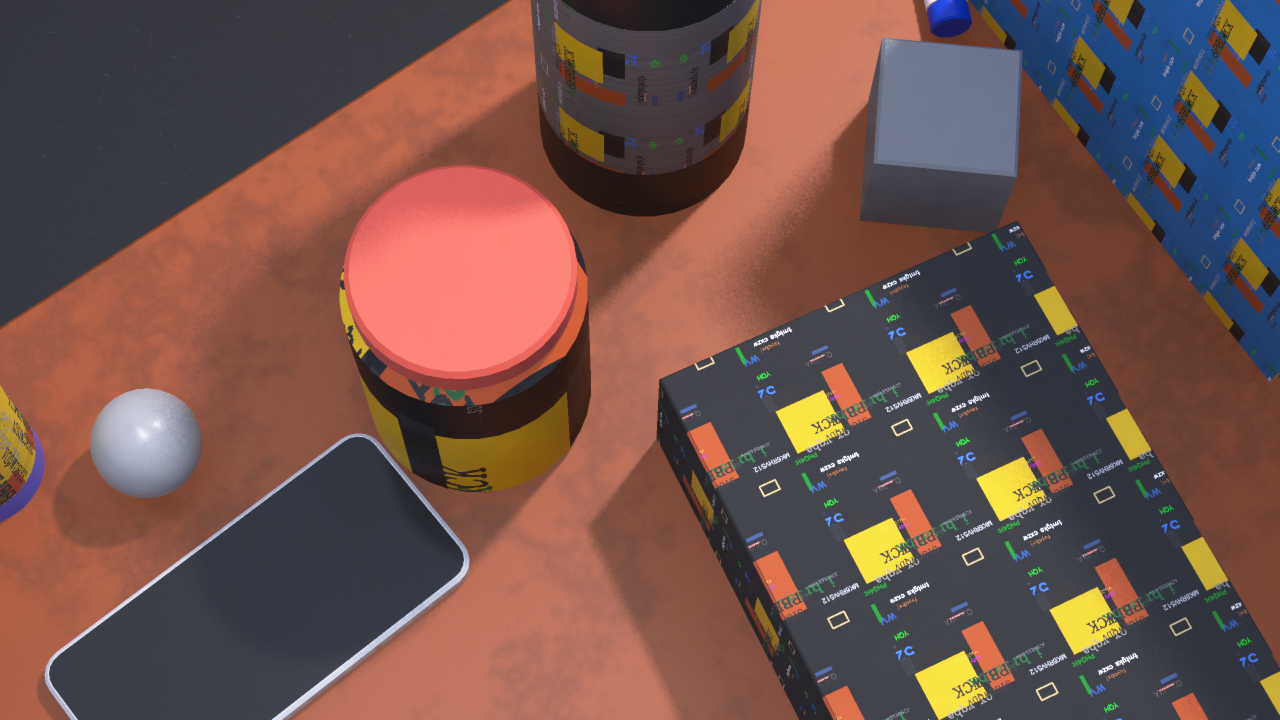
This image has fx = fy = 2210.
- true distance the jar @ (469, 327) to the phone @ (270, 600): 15.8 cm.
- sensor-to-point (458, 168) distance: 79.4 cm.
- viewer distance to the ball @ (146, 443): 84.5 cm.
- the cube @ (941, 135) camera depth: 87.8 cm.
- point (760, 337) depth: 83.3 cm.
